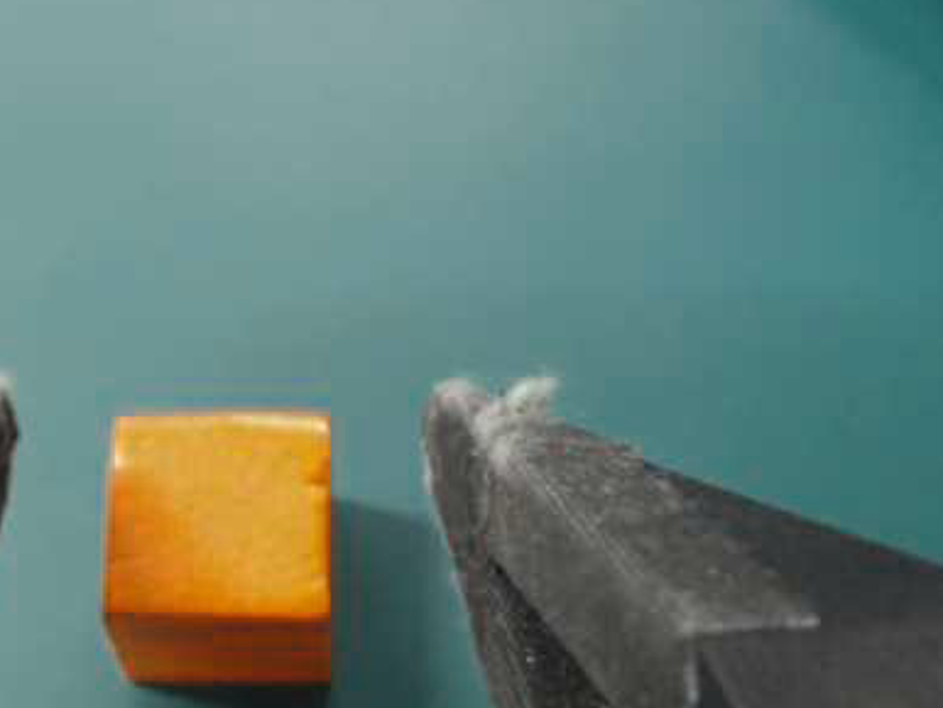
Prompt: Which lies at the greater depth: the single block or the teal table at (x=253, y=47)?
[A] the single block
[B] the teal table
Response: B

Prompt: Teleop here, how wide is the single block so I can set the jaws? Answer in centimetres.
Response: 2.3 cm

